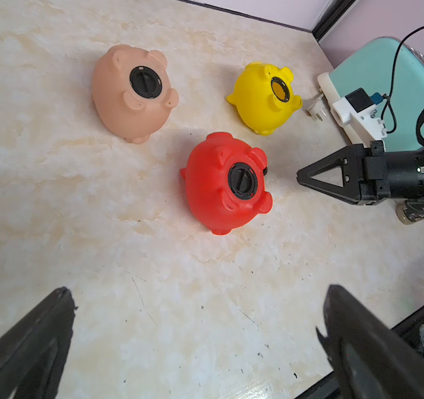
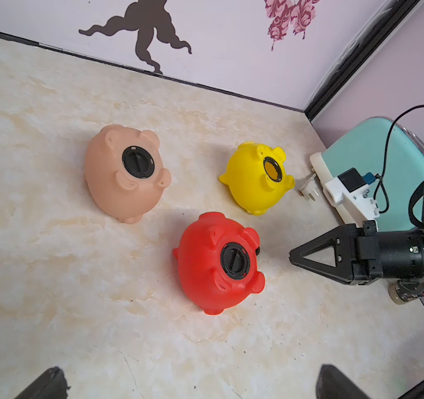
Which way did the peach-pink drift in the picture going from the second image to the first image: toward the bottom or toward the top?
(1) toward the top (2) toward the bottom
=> 1
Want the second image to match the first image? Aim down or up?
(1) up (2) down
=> 2
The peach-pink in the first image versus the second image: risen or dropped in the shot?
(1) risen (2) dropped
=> 1
